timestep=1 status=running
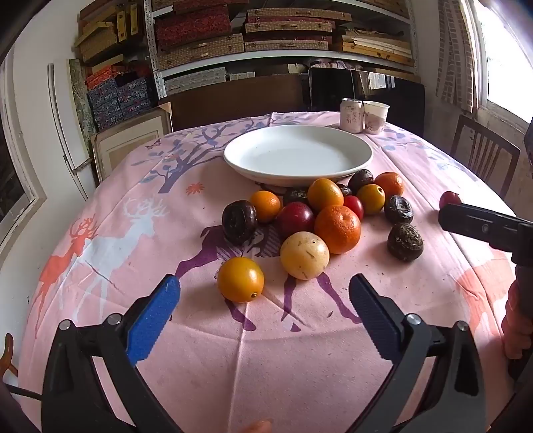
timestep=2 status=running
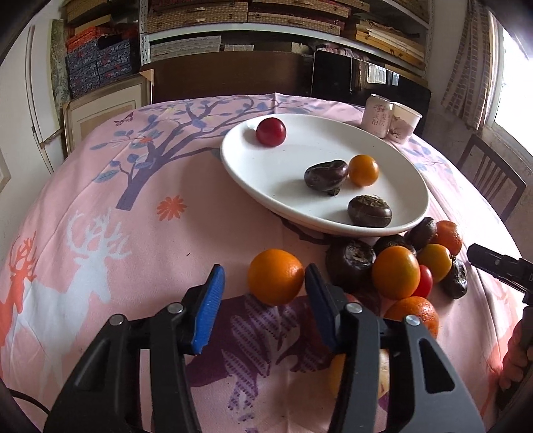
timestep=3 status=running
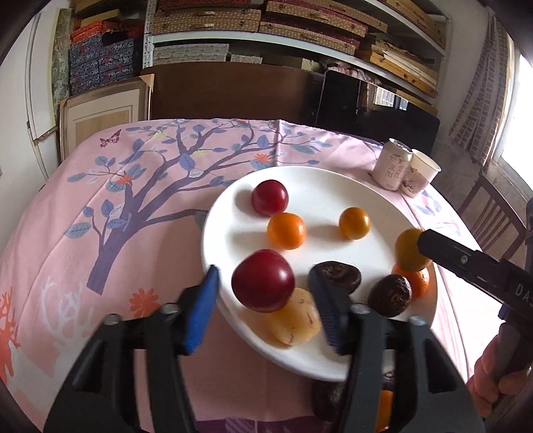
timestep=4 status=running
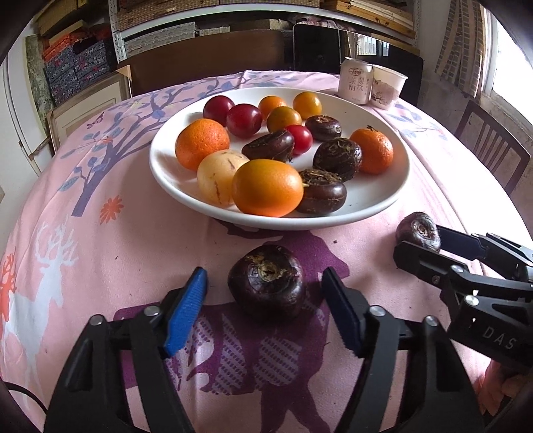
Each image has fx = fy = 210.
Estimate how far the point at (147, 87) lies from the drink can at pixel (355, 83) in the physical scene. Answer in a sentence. The straight-line distance between the drink can at pixel (355, 83) and the point at (147, 87) is 1.015 m.
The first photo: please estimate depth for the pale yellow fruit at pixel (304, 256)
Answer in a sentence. The z-distance from the camera to the pale yellow fruit at pixel (304, 256) is 0.158 m.
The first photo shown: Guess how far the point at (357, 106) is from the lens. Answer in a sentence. In camera coordinates, the point at (357, 106) has a depth of 0.422 m.
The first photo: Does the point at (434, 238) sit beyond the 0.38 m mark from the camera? nope
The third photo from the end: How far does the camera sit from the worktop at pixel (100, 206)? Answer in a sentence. The picture puts the worktop at pixel (100, 206) at a depth of 0.179 m.
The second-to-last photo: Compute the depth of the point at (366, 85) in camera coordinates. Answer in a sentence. The distance from the camera to the point at (366, 85) is 0.801 m.
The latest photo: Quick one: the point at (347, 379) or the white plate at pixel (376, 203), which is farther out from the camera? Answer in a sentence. From the camera's viewpoint, the farther of the white plate at pixel (376, 203) and the point at (347, 379) is the white plate at pixel (376, 203).
